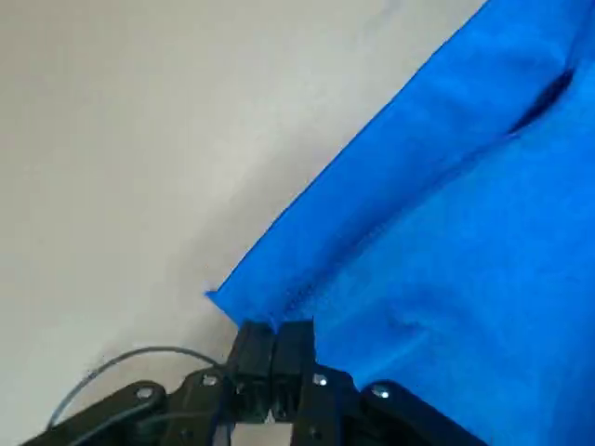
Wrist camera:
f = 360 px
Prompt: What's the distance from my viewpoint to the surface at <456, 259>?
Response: About 8.1 inches from the camera.

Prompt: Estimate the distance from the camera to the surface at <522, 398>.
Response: Around 8.4 inches.

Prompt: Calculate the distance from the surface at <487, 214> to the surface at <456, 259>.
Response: 1.2 inches

